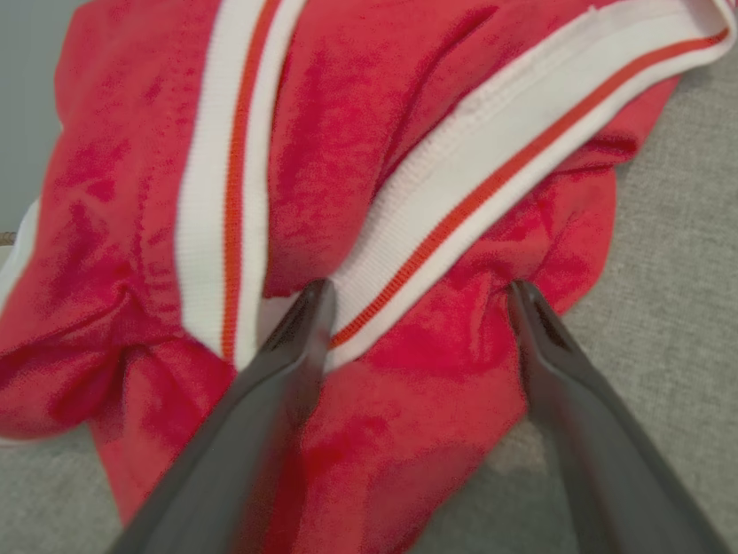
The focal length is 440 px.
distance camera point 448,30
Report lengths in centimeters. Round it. Its depth is about 9 cm.
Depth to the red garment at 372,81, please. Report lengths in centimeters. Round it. Approximately 9 cm.
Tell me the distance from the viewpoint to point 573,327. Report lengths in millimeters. Its depth is about 93 mm.
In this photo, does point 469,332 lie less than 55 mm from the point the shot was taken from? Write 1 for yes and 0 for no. 0
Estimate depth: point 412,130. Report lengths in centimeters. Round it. Roughly 9 cm from the viewpoint.
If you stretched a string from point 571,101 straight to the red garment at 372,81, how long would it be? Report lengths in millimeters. Just about 46 mm.
